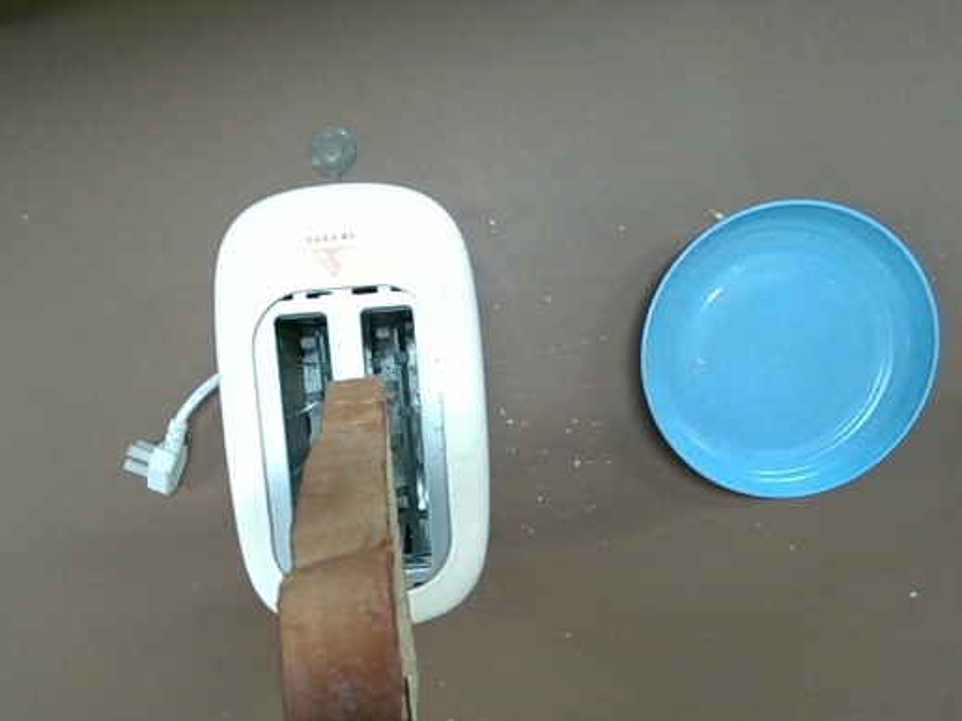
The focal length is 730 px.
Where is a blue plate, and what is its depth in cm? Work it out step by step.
Position in the image: (789, 335)
Opposite edges: (643, 348), (938, 348)
Size in pixels = 938 - 643 = 295 px
Real size ~ 19.5 cm
Distance = focal length * real size / size in pixels = 730 * 19.5 / 295 = 48.3 cm
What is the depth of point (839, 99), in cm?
48.2
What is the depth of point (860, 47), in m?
0.477
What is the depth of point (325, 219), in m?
0.336
